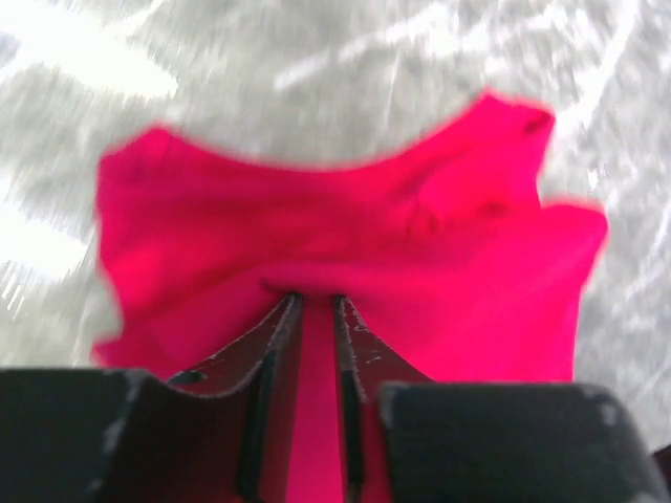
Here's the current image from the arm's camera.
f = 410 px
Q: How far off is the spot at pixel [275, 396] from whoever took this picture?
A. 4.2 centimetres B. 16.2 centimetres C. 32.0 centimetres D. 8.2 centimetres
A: D
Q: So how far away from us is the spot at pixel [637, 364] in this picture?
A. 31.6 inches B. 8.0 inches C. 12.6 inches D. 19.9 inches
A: C
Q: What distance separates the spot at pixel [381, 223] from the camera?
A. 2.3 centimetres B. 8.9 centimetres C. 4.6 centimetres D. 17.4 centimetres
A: D
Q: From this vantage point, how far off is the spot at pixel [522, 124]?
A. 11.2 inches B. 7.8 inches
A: B
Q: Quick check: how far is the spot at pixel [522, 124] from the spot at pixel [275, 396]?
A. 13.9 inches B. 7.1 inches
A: B
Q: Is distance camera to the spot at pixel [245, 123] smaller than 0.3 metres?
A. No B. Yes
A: B
